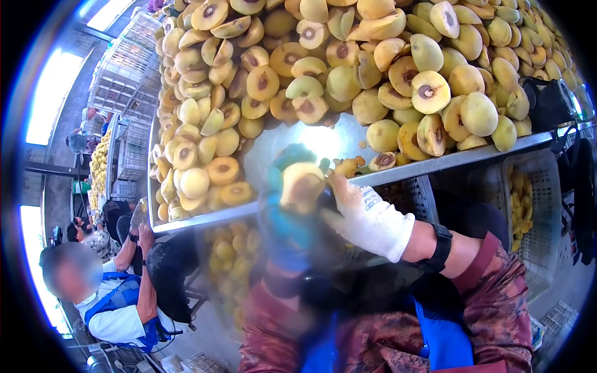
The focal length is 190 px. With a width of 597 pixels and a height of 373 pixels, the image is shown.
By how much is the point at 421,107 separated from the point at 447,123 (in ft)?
0.148

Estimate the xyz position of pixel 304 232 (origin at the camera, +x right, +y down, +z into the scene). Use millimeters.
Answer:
(-13, 53, 233)

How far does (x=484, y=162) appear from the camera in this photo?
0.480 metres

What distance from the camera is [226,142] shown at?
0.369 metres

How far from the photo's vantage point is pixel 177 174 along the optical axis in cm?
34.5

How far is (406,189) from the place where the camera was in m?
0.618

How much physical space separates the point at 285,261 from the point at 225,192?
20.9 cm

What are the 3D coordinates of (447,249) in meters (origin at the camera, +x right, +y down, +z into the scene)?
(0.159, 0.071, 0.182)

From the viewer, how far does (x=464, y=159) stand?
0.229 m

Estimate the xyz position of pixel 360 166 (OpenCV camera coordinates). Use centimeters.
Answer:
(8.0, -4.2, 32.8)

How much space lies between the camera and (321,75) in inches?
11.61

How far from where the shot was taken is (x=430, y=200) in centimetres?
39.4

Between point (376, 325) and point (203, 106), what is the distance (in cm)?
49.4

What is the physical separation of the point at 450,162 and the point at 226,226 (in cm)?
64.0

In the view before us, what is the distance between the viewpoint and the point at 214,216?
1.210 feet

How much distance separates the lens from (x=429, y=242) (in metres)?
0.186
